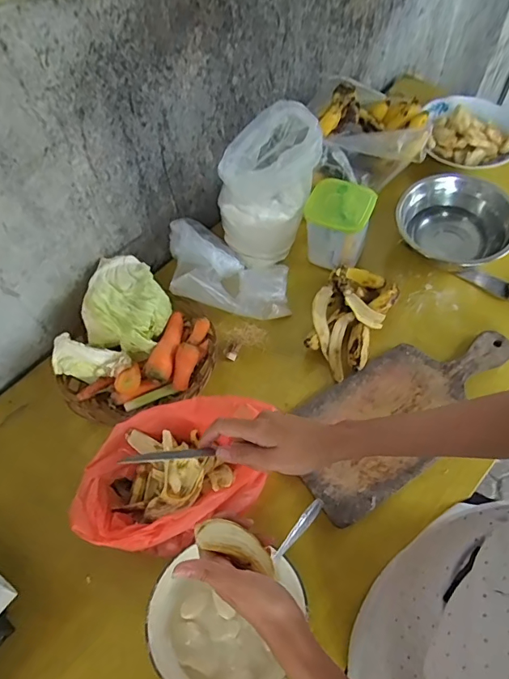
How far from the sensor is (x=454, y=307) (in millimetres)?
735

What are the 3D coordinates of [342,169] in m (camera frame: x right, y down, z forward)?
(0.149, -0.262, 0.784)

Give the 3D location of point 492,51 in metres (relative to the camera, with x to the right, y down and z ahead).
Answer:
(0.580, -0.673, 1.176)

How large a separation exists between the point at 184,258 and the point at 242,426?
38.8cm

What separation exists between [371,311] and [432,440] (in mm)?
307

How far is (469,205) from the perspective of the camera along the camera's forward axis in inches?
31.65

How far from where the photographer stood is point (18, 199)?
0.595 m

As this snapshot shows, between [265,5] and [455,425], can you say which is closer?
[455,425]

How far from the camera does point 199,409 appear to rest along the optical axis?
566mm

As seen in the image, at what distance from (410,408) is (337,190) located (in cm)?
34.7

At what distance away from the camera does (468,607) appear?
0.286m

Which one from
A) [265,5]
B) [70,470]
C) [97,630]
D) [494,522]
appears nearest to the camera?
[494,522]

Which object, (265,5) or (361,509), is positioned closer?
(361,509)

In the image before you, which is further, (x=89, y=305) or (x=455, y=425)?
(x=89, y=305)

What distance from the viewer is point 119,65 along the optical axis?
603 millimetres

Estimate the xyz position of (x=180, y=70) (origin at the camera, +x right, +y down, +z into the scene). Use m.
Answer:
(-0.087, -0.333, 0.662)

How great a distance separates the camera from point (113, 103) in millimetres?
622

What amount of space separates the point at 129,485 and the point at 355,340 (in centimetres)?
36.8

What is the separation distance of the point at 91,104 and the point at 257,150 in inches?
8.30

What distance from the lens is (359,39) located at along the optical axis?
0.910 metres

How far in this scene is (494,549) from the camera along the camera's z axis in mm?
311

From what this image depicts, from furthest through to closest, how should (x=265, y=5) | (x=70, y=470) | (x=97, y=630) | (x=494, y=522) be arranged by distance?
(x=265, y=5) → (x=70, y=470) → (x=97, y=630) → (x=494, y=522)

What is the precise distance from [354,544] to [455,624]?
26.7cm
